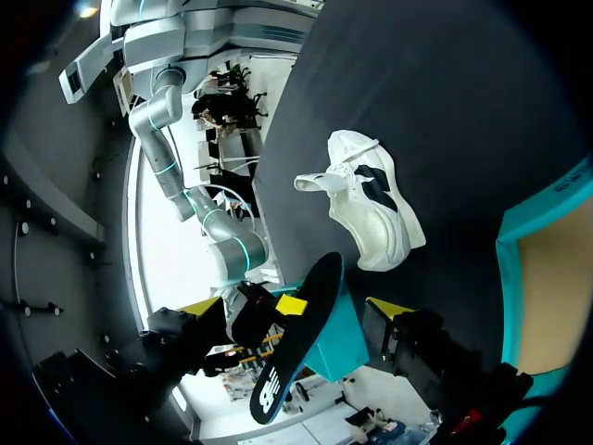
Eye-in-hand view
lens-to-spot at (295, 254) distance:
0.81 m
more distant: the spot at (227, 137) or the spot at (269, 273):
The spot at (227, 137)
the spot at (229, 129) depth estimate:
3.14 m
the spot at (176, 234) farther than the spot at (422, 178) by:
2.69 m
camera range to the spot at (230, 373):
2.49 m
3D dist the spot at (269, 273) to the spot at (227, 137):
3.13 m
